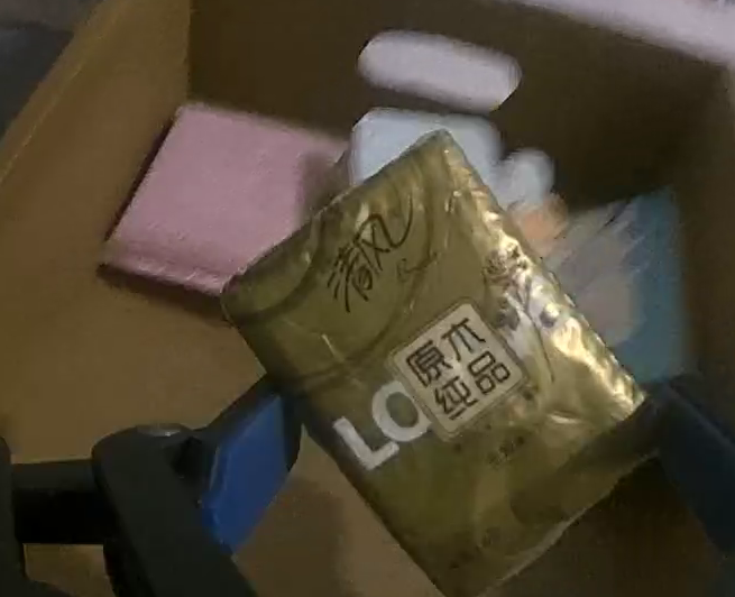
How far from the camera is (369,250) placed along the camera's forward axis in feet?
0.456

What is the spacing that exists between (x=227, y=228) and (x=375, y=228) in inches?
9.59

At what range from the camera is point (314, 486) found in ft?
1.124

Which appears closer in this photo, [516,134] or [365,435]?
[365,435]

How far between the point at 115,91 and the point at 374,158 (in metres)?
0.120

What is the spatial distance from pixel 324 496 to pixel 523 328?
0.732ft

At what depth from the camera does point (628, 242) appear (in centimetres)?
38.1

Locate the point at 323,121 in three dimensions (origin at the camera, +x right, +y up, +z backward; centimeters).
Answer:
(-2.5, 9.7, -46.0)

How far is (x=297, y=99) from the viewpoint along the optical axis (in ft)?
1.479

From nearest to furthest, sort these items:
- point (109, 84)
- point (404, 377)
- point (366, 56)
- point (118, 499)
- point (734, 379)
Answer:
point (118, 499), point (404, 377), point (734, 379), point (109, 84), point (366, 56)

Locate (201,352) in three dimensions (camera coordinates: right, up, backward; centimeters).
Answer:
(-7.4, -2.5, -37.1)

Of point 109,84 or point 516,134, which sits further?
point 516,134

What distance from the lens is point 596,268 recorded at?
38.2 cm

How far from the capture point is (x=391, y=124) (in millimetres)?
387

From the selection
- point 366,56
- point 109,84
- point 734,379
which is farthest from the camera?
point 366,56

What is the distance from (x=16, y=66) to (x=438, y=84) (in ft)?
1.009

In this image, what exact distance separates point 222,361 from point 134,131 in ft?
0.389

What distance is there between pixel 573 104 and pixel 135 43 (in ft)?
0.730

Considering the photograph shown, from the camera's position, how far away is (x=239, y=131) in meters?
0.409

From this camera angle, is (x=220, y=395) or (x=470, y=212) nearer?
(x=470, y=212)

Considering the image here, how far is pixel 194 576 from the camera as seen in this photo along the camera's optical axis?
75mm

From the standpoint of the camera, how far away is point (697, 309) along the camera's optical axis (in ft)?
1.146

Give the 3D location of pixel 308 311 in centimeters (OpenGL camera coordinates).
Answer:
(-1.0, -0.2, -14.0)
